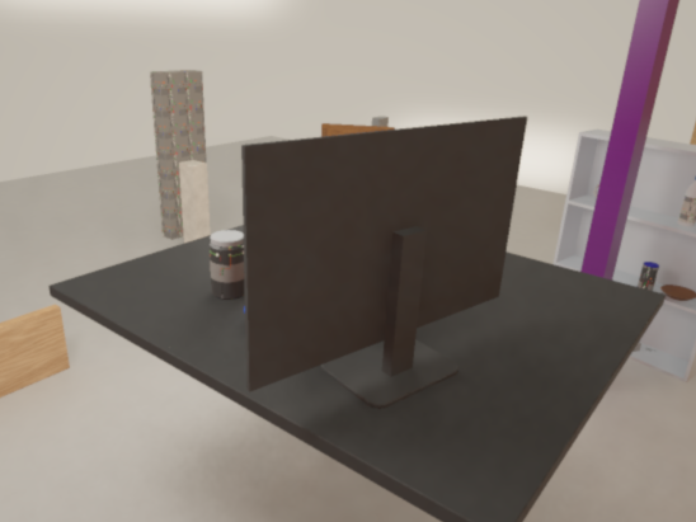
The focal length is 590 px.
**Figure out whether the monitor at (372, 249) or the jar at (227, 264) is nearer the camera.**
the monitor

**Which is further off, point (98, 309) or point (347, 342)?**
point (98, 309)

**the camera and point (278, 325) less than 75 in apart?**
yes

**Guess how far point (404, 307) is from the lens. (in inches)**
40.3 in

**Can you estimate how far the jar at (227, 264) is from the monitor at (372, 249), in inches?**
18.0 in

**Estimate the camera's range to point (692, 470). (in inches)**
81.9 in

